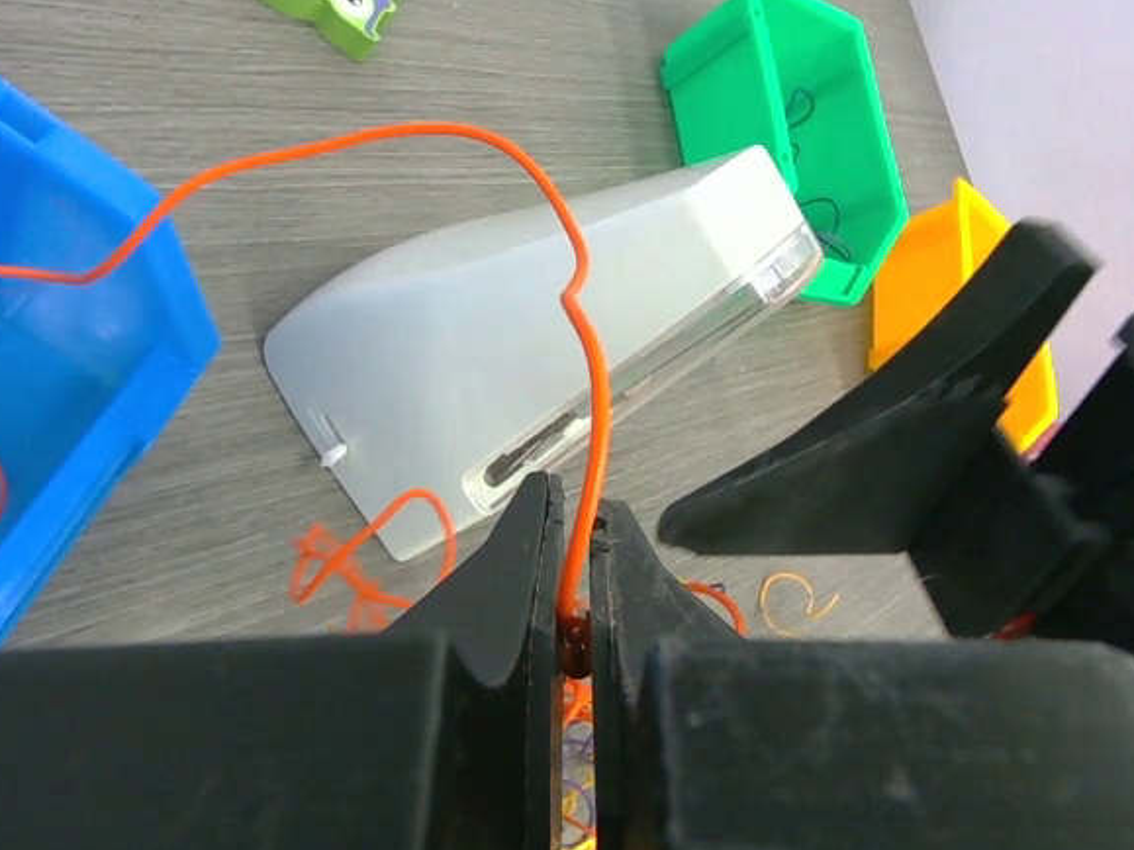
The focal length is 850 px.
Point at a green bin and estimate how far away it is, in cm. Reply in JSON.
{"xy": [766, 71], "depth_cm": 46.0}
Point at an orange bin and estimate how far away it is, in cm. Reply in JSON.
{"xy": [952, 236], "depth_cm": 57.3}
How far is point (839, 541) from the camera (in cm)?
23.2
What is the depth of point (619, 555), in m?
0.11
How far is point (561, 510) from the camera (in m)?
0.13
